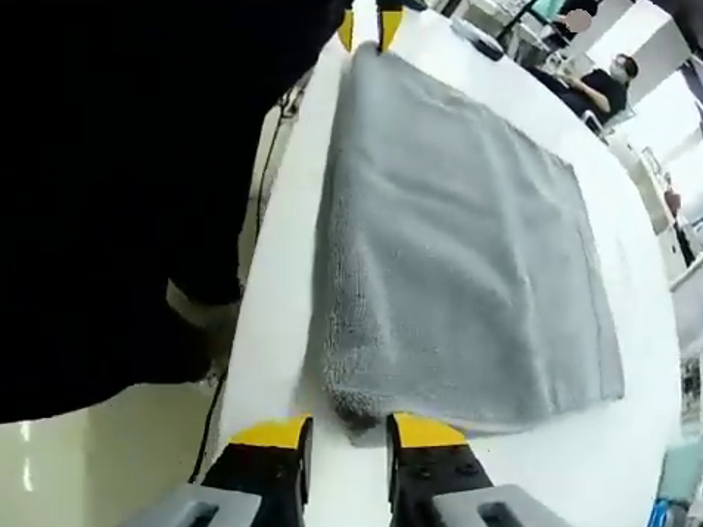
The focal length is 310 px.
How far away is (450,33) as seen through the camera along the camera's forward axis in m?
0.465

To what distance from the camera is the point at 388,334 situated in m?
0.164

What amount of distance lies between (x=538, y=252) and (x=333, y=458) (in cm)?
24.1

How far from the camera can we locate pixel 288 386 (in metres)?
0.137

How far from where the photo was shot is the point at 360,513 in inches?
4.77

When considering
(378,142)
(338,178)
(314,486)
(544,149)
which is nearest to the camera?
(314,486)

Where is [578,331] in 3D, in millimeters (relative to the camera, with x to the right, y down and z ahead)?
(223, 64, 240)

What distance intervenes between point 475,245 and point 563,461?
0.695 feet

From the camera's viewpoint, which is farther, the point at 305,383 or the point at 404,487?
the point at 305,383

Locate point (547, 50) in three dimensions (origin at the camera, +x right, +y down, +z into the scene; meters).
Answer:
(1.455, -1.584, 1.545)

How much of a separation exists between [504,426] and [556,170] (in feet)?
1.154

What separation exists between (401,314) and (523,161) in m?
0.265

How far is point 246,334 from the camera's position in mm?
140

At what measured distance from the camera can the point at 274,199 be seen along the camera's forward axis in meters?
0.176

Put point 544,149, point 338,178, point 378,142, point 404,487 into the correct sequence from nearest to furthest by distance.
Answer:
point 404,487, point 338,178, point 378,142, point 544,149

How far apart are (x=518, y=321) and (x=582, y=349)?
0.117 meters

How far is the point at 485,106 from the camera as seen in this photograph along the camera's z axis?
327 millimetres

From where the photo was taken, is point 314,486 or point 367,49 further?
point 367,49

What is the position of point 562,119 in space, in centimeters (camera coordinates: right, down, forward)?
(47.9, -33.0, 53.3)

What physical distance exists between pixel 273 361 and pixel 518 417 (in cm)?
16.7

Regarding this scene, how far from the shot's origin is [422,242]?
7.69 inches

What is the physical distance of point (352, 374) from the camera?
149 millimetres

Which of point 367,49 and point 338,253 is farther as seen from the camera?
point 367,49
